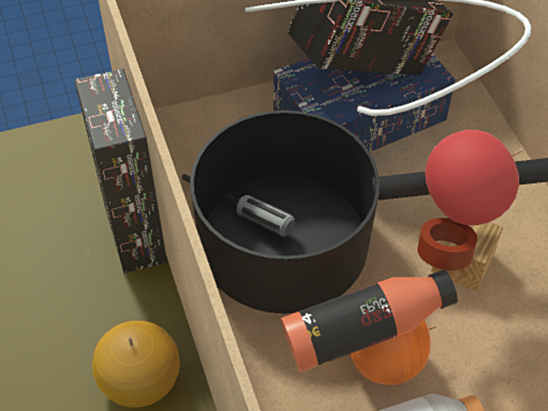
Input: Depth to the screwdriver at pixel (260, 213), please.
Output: Approx. 0.907 m
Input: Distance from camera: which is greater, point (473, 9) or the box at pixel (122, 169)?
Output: Point (473, 9)
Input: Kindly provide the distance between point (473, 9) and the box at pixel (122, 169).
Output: Approx. 0.458 m
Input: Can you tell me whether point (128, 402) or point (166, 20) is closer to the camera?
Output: Point (128, 402)
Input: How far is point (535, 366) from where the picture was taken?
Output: Approx. 0.841 m
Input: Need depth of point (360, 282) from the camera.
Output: Approx. 0.895 m
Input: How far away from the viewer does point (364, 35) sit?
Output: Approx. 0.886 m
